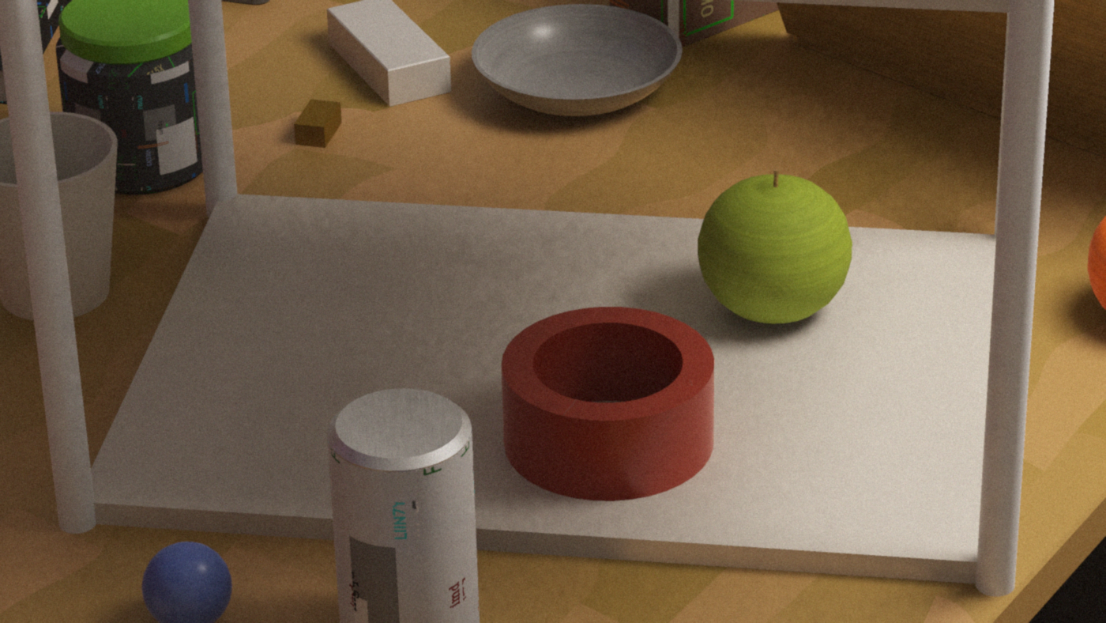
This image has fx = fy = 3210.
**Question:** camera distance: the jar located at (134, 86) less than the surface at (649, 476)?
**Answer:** no

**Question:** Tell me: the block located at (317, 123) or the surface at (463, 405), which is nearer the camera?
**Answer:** surface at (463, 405)

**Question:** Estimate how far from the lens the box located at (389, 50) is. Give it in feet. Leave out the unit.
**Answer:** 6.6

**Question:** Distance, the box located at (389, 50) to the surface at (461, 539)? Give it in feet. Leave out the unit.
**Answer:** 1.9

